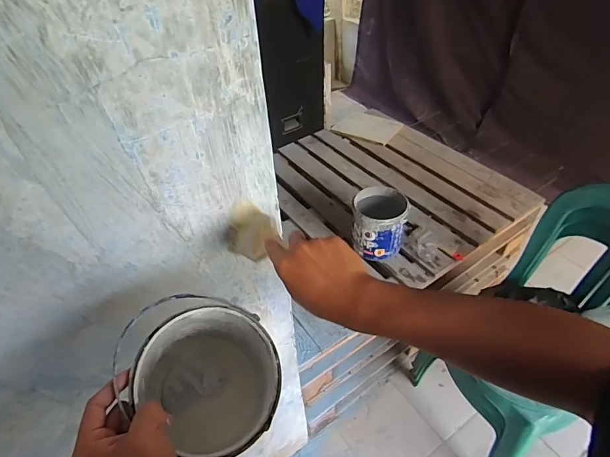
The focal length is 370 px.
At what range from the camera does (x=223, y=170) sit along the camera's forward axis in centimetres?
48.7

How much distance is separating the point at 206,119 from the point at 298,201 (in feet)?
3.716

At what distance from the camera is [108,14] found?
32.5 centimetres

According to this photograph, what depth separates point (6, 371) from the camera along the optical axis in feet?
1.558

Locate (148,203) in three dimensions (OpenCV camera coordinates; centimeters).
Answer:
(-19.7, -3.2, 45.5)

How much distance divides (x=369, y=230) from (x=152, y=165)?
875 mm

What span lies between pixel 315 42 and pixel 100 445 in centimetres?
164.9

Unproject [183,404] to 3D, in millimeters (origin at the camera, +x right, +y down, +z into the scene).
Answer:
(-170, 246, 508)

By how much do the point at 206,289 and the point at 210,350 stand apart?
0.106 meters

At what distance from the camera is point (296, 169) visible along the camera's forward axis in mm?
1722

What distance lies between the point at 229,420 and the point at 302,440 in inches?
37.79

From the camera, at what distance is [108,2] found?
32.0 centimetres

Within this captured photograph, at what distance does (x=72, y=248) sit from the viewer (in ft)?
1.415

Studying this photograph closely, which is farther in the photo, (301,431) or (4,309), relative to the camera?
(301,431)

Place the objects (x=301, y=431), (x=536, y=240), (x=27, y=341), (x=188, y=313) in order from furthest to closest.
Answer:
(x=301, y=431), (x=536, y=240), (x=27, y=341), (x=188, y=313)

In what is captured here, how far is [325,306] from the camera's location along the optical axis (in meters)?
0.407

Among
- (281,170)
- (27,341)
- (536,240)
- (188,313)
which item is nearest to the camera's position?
(188,313)

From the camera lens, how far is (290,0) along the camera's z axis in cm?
143.0

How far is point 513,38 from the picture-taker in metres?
2.291

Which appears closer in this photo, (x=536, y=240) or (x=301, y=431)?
(x=536, y=240)

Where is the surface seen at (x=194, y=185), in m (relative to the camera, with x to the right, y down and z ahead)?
(-0.145, -0.056, 0.476)

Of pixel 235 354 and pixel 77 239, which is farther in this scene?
pixel 235 354

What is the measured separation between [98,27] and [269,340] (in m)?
0.354
